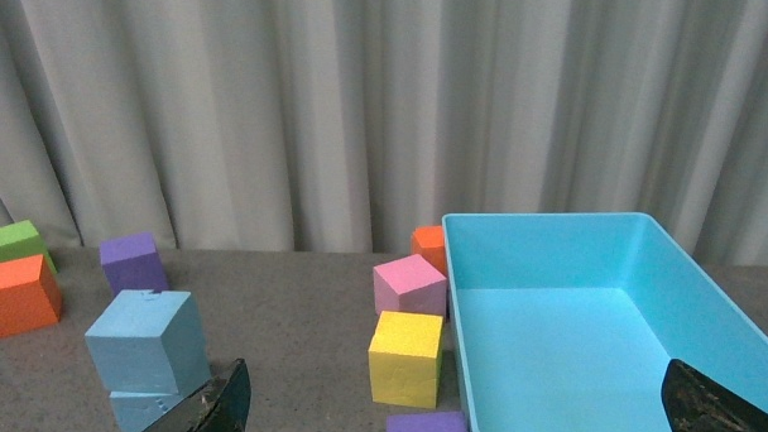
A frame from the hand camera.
The marked blue cube seen at 144,341 is on the left or the right of the end effector?
[A] left
[B] right
A

I need the approach-axis distance from the fingertips to the marked blue cube seen at 144,341.
[A] 2.0 inches
[B] 1.0 inches
[C] 8.5 inches
[D] 4.1 inches
C

